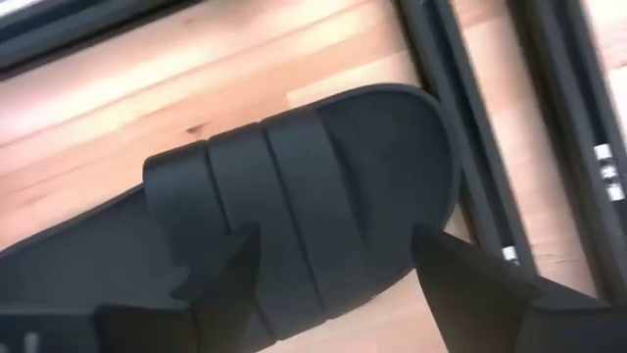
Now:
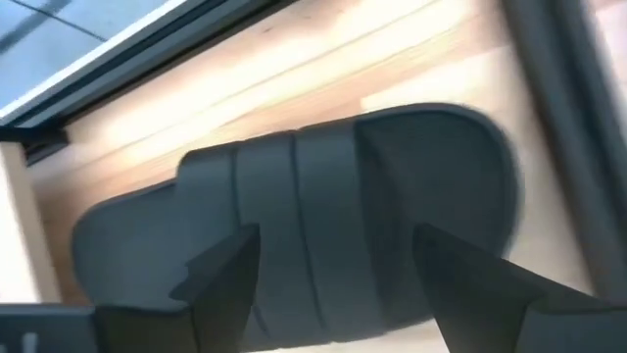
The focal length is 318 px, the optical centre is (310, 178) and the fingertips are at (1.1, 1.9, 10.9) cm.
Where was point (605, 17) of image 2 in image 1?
[469, 35]
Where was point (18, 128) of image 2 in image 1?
out of view
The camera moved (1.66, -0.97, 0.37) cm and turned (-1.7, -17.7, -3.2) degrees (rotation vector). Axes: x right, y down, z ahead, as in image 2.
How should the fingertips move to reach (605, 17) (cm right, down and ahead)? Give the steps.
Same point in image 1: (469, 35)
Lens distortion: small
Corrected for the turn = (469, 35) rotated by (1.7, 17.7, 3.2) degrees = (636, 0)
Shift in x = 636 - 605 = 31 px
Pixels from centre = 636 - 310 = 326 px
Depth = (focal length * move right - pixels from centre * move ahead) / shift = (318 * 1.66 - 326 * 0.37) / 31 = (527.88 - 120.62) / 31 = 407.26 / 31 = 13.1 cm
Right of the camera: about 12.3 cm
Down from the camera: about -6.7 cm
Offset = (right, down, depth) - fingertips = (12.3, -6.7, 13.1) - (1.1, 1.9, 10.9) = (11.2, -8.6, 2.2) cm
Between the fingers? no
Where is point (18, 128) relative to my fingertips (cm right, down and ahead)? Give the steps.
Same point in image 1: out of view, so can't triangulate
Depth: about 21.2 cm
Right of the camera: about -19.8 cm
Down from the camera: about -3.4 cm
Offset = (right, down, depth) - fingertips = (-19.8, -3.4, 21.2) - (1.1, 1.9, 10.9) = (-20.9, -5.3, 10.3) cm
Between the fingers? no
